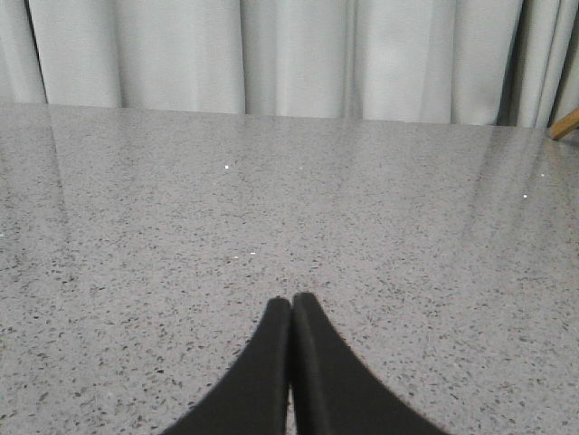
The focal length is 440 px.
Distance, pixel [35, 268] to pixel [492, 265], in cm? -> 28.4 centimeters
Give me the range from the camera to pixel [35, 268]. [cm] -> 25.9 centimeters
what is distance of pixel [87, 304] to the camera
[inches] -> 9.2 inches
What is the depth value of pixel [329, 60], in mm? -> 588 millimeters
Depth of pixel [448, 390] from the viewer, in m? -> 0.199 meters
